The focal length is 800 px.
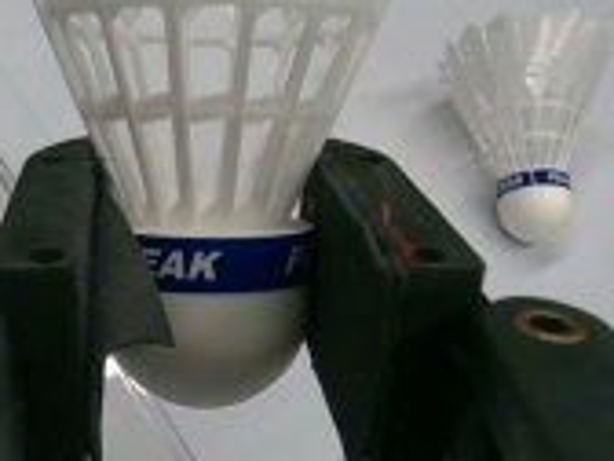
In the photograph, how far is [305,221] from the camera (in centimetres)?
10.4

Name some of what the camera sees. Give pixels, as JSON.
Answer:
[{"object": "shuttlecock", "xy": [217, 93]}]

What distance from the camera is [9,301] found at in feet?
0.251

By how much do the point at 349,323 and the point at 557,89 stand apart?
0.241 metres

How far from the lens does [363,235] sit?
0.295ft

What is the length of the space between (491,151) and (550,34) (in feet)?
0.150

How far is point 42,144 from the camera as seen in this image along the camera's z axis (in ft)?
0.935

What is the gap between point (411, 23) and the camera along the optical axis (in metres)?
0.383

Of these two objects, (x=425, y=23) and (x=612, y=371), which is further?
(x=425, y=23)

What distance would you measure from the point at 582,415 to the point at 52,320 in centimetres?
4.9

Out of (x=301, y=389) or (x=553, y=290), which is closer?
(x=301, y=389)

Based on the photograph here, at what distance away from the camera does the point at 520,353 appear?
0.078m

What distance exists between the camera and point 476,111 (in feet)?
1.043

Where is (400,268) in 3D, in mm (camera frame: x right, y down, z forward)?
(9, 4, 83)

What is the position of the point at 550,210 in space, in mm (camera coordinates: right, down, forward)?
(84, -7, 301)

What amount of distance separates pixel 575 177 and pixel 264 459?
0.186 m

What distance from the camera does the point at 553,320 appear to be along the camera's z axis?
0.279 feet

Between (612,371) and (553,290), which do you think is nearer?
(612,371)
